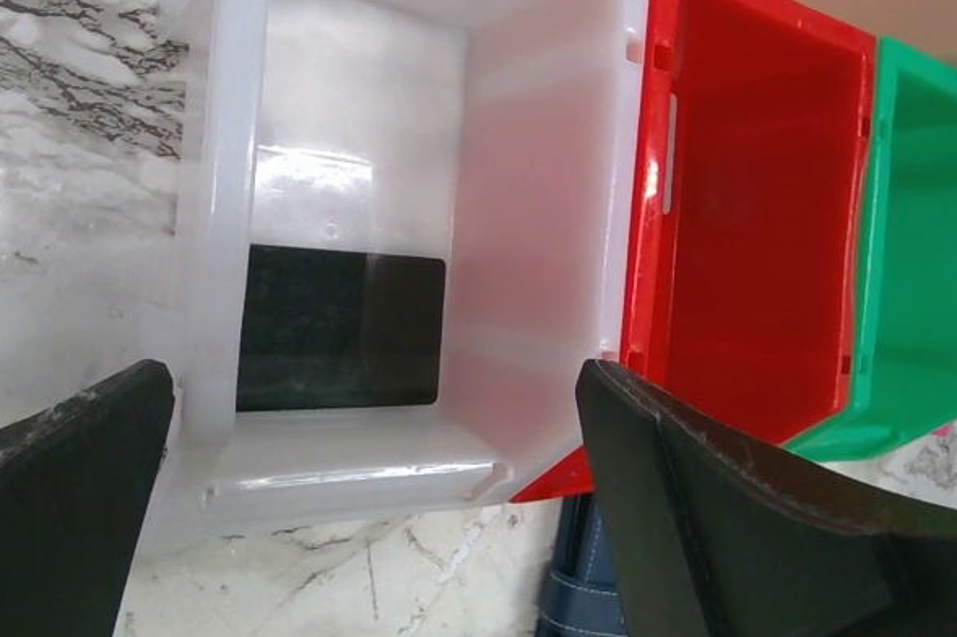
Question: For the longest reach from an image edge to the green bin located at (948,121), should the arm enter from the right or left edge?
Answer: Left.

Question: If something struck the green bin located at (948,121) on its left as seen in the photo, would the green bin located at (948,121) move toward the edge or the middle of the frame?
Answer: The edge.

